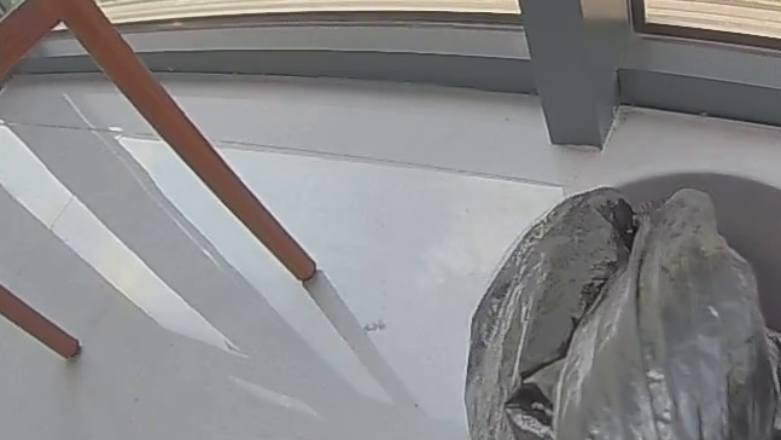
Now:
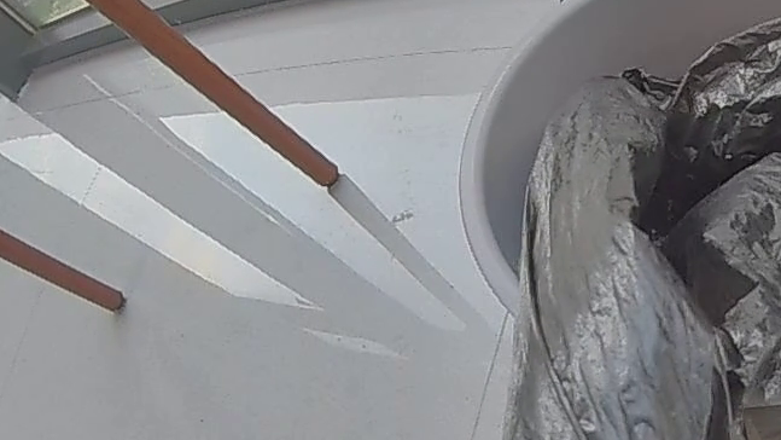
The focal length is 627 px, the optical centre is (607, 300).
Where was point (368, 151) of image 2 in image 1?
[347, 251]
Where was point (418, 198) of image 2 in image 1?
[391, 310]
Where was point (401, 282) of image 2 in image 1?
[366, 391]
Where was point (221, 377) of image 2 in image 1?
out of view
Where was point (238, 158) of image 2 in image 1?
[214, 230]
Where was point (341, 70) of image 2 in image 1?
[326, 163]
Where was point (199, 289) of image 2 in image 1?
[160, 356]
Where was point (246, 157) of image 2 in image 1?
[223, 230]
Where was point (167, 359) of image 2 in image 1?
[118, 421]
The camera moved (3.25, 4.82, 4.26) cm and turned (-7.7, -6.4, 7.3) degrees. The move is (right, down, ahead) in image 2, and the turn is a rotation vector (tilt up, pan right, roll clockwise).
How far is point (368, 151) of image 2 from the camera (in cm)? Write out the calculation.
Match in image 1: (347, 251)
Lens distortion: too large to triangulate
Depth ≈ 63.6 cm
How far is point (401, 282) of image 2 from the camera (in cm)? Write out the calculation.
Match in image 1: (366, 391)
Lens distortion: too large to triangulate
Depth ≈ 55.6 cm
